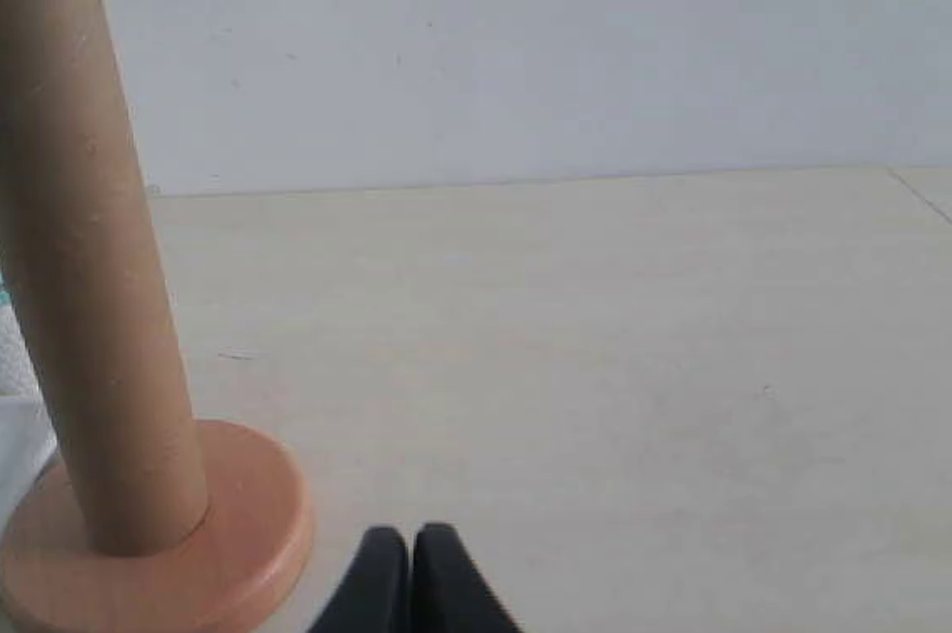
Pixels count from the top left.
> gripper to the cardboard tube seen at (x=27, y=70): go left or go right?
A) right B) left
B) left
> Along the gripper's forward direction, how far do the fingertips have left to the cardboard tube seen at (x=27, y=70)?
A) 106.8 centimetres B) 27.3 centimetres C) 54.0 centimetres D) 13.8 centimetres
D) 13.8 centimetres
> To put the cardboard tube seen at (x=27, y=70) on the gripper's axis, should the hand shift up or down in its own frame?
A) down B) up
B) up
